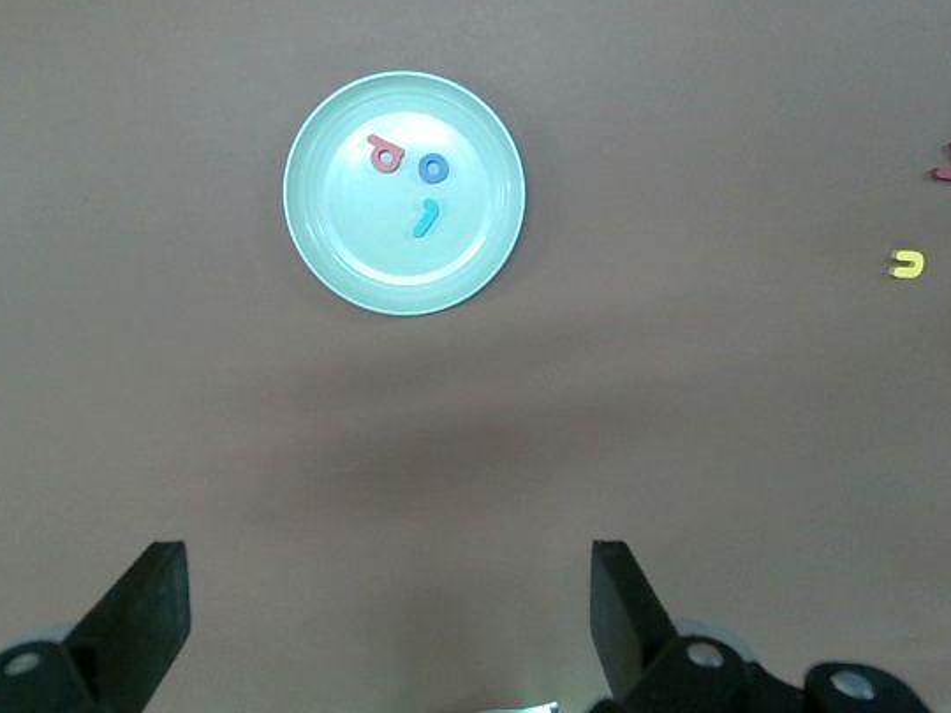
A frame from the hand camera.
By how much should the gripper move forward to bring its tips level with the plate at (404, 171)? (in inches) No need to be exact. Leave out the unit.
17
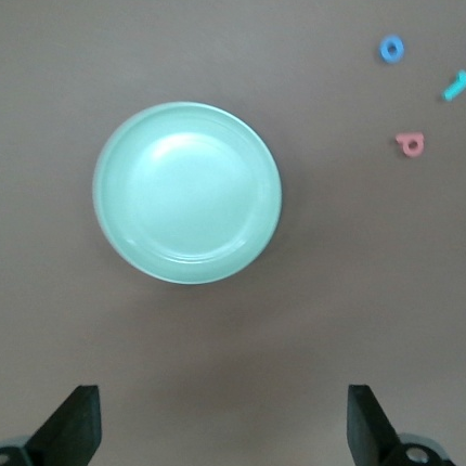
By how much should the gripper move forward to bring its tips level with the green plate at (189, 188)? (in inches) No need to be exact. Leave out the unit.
12
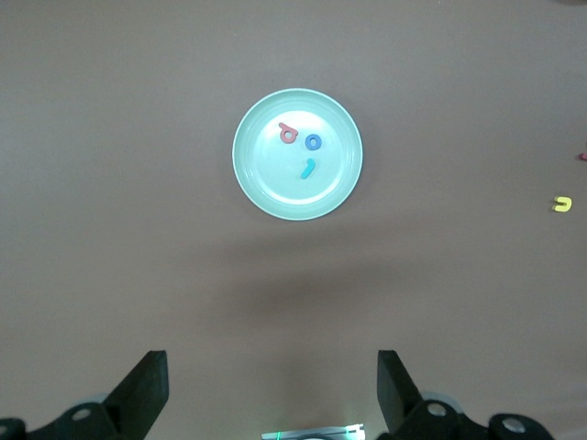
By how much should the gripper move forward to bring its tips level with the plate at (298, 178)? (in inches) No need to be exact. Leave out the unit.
16
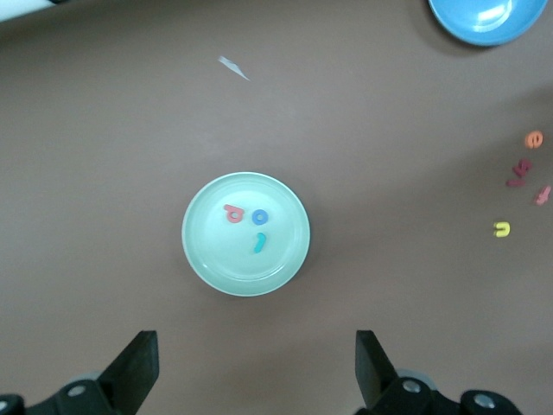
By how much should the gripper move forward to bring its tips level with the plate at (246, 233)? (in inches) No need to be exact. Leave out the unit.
15
